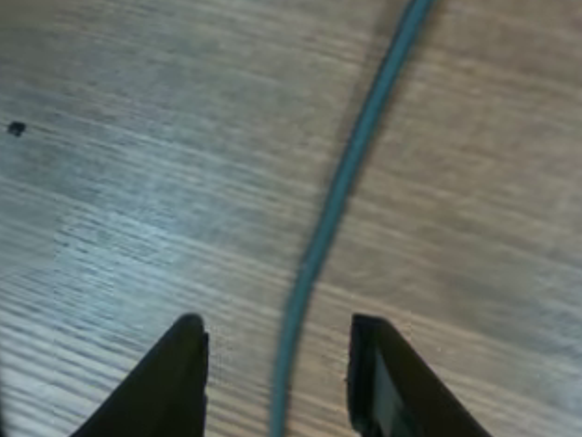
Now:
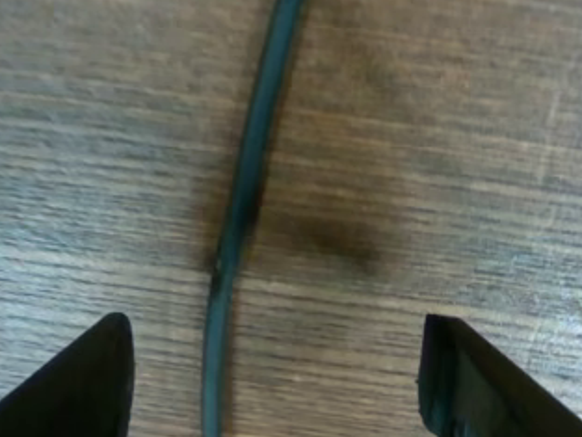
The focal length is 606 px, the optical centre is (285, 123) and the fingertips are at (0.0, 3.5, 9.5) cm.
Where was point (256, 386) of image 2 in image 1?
[314, 360]
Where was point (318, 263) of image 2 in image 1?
[371, 280]
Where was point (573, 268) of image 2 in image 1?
[567, 321]
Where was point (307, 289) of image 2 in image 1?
[361, 297]
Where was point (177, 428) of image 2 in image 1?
[257, 379]
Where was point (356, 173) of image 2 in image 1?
[407, 221]
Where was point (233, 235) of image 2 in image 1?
[318, 247]
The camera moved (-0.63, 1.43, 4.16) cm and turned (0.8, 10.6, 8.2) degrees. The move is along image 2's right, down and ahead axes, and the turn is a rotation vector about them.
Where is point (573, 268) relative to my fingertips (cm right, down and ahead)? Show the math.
Same point in image 1: (567, 321)
Lens distortion: small
Corrected for the turn = (567, 321) rotated by (-0.8, -10.6, -8.2) degrees = (465, 285)
Parallax in x = 465 - 573 = -108 px
Pixels from centre = 465 - 285 = 180 px
Depth = (focal length * move right - pixels from centre * move ahead) / parallax = (606 * (-0.63) - 180 * 4.16) / (-108) = (-381.78 - 748.8) / (-108) = -1130.58 / (-108) = 10.5 cm
Right of the camera = (x - centre x) * depth / focal length = (573 - 285) * 10.5 / 606 = 5.0 cm
Down from the camera = (y - centre y) * depth / focal length = (268 - 123) * 10.5 / 606 = 2.5 cm
Offset = (right, down, depth) - fingertips = (5.0, 2.5, 10.5) - (0.0, 3.5, 9.5) = (5.0, -1.0, 1.0) cm
Would closing now pinch that exact spot? no
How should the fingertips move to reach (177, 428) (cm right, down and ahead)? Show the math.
Same point in image 1: (257, 379)
Lens distortion: small
Corrected for the turn = (257, 379) rotated by (-0.8, -10.6, -8.2) degrees = (181, 404)
Parallax in y = 404 - 428 = -24 px
Pixels from centre = 404 - 123 = 281 px
Depth = (focal length * move down - pixels from centre * move ahead) / parallax = (606 * 1.43 - 281 * 4.16) / (-24) = (866.58 - 1168.96) / (-24) = -302.38 / (-24) = 12.6 cm
Right of the camera = (x - centre x) * depth / focal length = (177 - 285) * 12.6 / 606 = -2.2 cm
Down from the camera = (y - centre y) * depth / focal length = (428 - 123) * 12.6 / 606 = 6.3 cm
Offset = (right, down, depth) - fingertips = (-2.2, 6.3, 12.6) - (0.0, 3.5, 9.5) = (-2.2, 2.8, 3.1) cm
Would closing now pinch that exact spot? no
